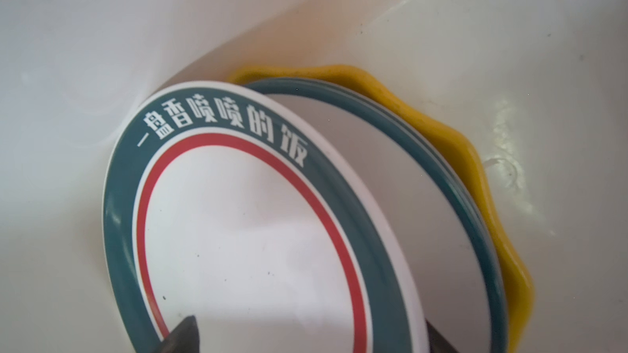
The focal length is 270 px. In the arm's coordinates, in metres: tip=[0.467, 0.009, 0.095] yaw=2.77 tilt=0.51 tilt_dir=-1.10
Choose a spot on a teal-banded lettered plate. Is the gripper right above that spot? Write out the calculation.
Teal-banded lettered plate: pixel (250, 238)
Where the gripper would land: (312, 307)
Offset right in the image ≈ -0.032 m
Offset up in the image ≈ 0.021 m
Image right, in the arm's axes = (cos(yaw), sin(yaw)) = (cos(2.77), sin(2.77)) = (-0.932, 0.363)
Image up, in the arm's axes = (-sin(yaw), cos(yaw)) = (-0.363, -0.932)
Move = offset right * image right + offset up * image up = -0.032 * (-0.932, 0.363) + 0.021 * (-0.363, -0.932) = (0.022, -0.031) m
Target = tip + move = (0.467, 0.009) + (0.022, -0.031) = (0.489, -0.022) m
Length of the move = sqrt(0.022^2 + (-0.031)^2) = 0.038 m
Lined up (within 0.02 m)? 0.038 >= 0.02, so no
